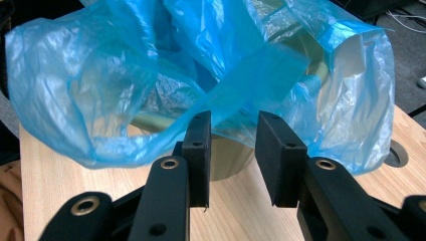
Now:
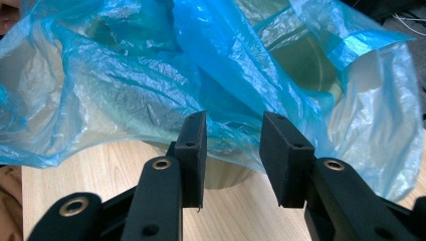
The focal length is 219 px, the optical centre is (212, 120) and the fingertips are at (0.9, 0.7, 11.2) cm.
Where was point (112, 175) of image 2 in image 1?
[109, 169]
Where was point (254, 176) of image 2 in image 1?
[248, 166]
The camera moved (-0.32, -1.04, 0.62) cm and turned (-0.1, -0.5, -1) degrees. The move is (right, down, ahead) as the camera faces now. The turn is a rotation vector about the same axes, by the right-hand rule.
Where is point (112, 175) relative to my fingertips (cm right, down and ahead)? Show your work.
Match in image 1: (109, 169)
Lens distortion: small
Corrected for the turn = (109, 169) rotated by (0.1, 0.5, 1) degrees = (111, 167)
Shift in y = 167 - 175 = -8 px, too small to triangulate
Depth by eye ~ 31.7 cm
Right of the camera = (x - centre x) * depth / focal length = (112 - 212) * 31.7 / 219 = -14.5 cm
Down from the camera = (y - centre y) * depth / focal length = (175 - 120) * 31.7 / 219 = 8.0 cm
From the fingertips = (right, down, depth) - fingertips = (-14.5, 8.0, 31.7) - (0.9, 0.7, 11.2) = (-15.4, 7.3, 20.5) cm
Between the fingers? no
